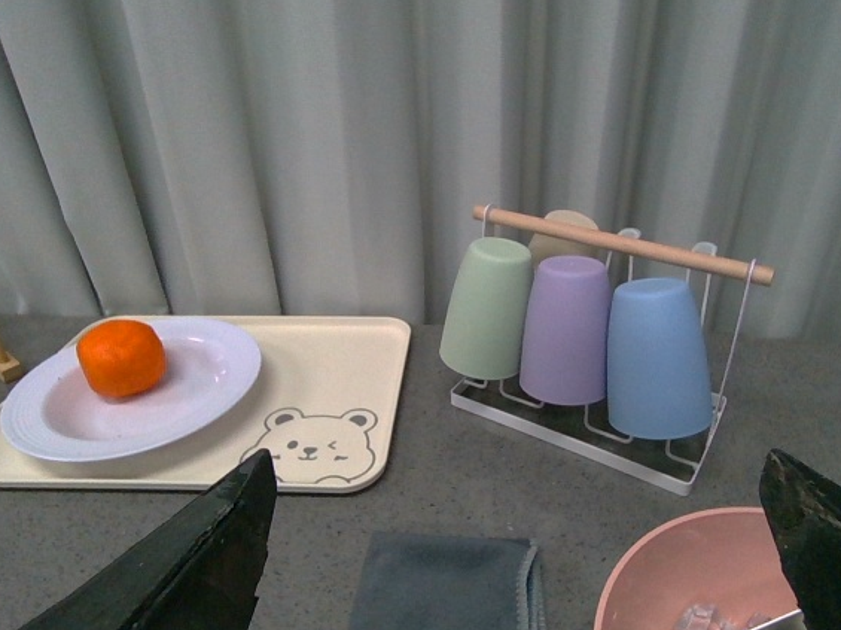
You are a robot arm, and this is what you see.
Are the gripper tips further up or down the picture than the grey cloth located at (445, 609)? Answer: up
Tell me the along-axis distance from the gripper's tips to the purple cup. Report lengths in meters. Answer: 0.322
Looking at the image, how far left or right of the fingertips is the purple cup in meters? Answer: 0.074 to the right
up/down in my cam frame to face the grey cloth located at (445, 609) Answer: down
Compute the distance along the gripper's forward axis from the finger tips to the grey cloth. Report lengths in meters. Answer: 0.161
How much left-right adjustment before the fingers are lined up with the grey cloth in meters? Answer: 0.016 to the left
